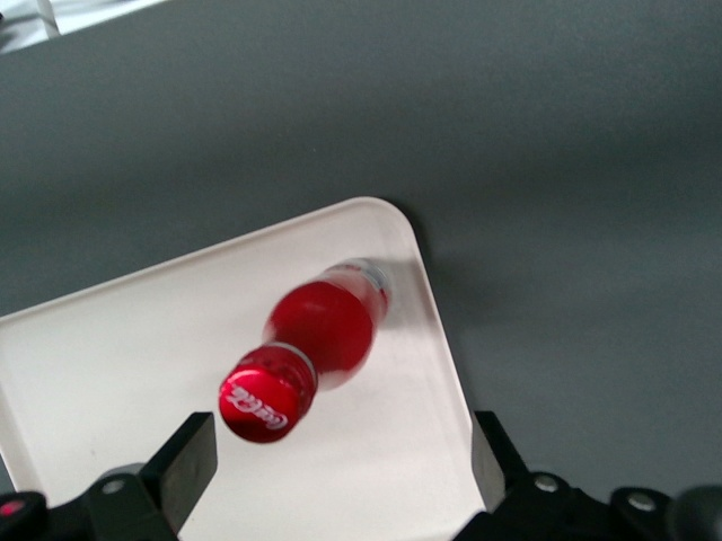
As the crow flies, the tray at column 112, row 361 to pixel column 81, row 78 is 8.4 inches.
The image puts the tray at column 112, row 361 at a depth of 13.3 inches.
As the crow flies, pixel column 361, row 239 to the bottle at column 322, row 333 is 5.2 inches.
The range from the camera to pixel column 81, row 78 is 12.2 inches.
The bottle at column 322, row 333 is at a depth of 7.2 inches.
